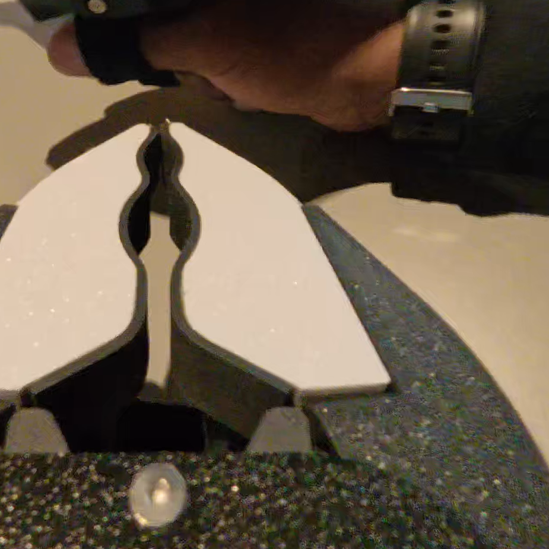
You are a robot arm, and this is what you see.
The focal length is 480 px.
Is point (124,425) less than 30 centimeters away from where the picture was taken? Yes.
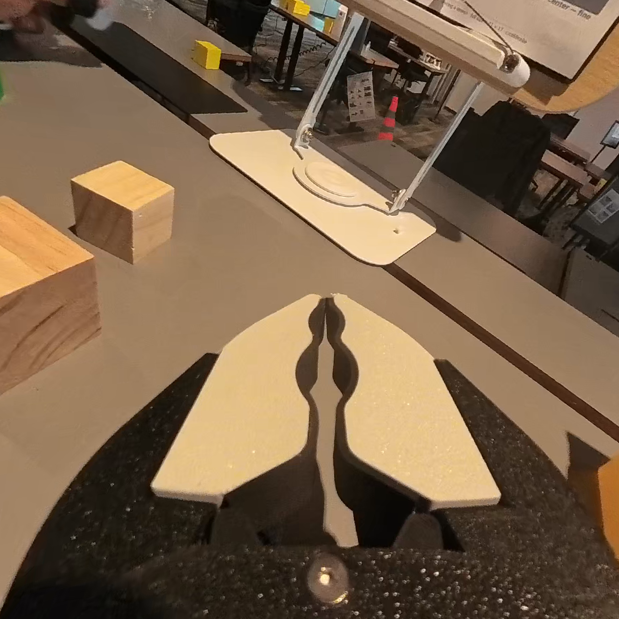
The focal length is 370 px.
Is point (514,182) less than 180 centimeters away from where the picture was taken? No.
